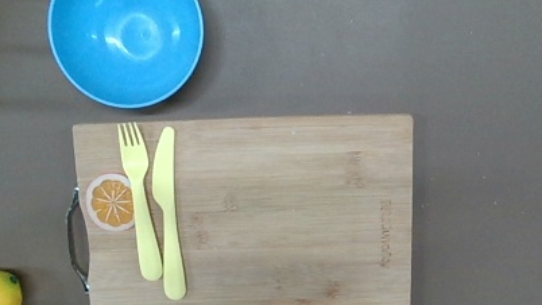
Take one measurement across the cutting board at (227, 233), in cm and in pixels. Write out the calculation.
Physical span ≈ 32.4 cm
Edges: (87, 237), (410, 229)
Apparent span = √((410 − 87)² + (237 − 229)²) = 323 px
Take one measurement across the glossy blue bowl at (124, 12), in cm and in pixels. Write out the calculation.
Physical span ≈ 13.3 cm
Edges: (49, 27), (202, 27)
Apparent span = 202 − 49 = 153 px
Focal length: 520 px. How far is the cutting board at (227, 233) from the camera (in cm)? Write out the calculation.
Distance = focal length × physical span / apparent span = 520 × 32.4 / 323 = 52.2 cm
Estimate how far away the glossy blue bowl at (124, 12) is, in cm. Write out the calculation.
Distance = focal length × physical span / apparent span = 520 × 13.3 / 153 = 45.2 cm
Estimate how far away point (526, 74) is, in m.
0.51
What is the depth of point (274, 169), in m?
0.51
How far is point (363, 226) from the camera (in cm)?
52.0
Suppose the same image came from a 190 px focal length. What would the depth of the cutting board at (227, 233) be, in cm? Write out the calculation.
Distance = focal length × physical span / apparent span = 190 × 32.4 / 323 = 19.1 cm
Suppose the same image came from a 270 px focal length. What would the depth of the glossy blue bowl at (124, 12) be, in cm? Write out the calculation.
Distance = focal length × physical span / apparent span = 270 × 13.3 / 153 = 23.5 cm
